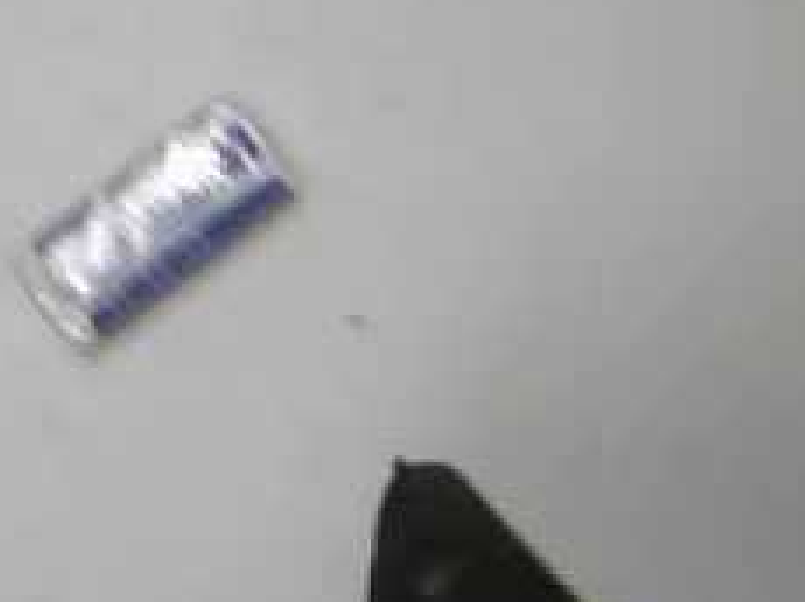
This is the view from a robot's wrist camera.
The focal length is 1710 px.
Of right or left, which half of the picture contains the blue eraser? -> left
If this image were projected onto a see-through screen, is the blue eraser on the right or left for viewers on the projector's side? -> left
